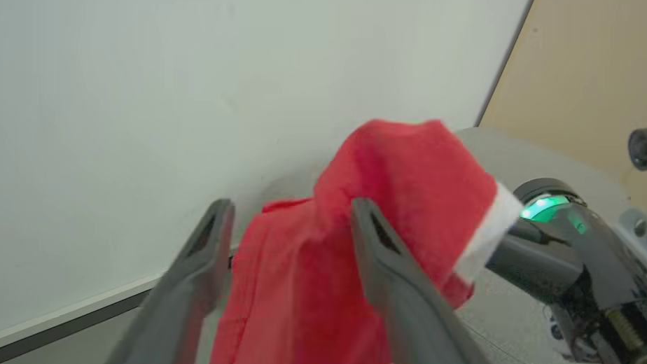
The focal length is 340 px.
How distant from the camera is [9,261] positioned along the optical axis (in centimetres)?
45.6

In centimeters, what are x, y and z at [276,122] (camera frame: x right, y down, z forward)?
(-10.4, -13.3, 75.2)

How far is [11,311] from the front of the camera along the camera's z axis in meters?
0.49

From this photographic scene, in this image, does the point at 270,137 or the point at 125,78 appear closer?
the point at 125,78

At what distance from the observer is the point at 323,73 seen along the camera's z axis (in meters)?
0.79

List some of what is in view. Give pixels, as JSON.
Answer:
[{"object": "red clothing", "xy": [395, 173]}]

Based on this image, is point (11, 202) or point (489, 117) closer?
point (11, 202)

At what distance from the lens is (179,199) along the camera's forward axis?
2.124ft

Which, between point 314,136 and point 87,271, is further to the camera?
point 314,136

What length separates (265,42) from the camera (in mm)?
634

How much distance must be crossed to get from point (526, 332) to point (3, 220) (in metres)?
0.72

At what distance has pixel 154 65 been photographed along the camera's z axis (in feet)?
1.64

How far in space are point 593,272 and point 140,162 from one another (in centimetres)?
58.7

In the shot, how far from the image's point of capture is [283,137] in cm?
79.3

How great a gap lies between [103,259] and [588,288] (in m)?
0.67

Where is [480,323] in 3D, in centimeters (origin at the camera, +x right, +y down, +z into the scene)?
(19.7, 17.9, 44.9)

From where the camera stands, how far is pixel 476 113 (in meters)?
1.68

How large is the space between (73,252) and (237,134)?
1.194 feet
